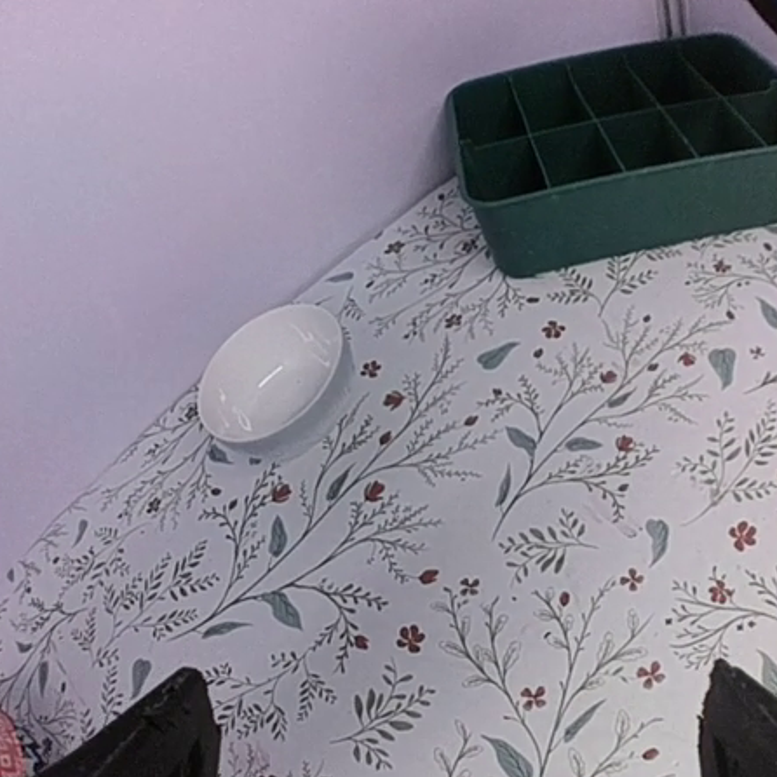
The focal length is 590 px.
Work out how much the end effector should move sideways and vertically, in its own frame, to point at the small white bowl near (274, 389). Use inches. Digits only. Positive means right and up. [-5.5, -3.5]
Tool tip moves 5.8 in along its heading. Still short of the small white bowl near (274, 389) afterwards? Yes.
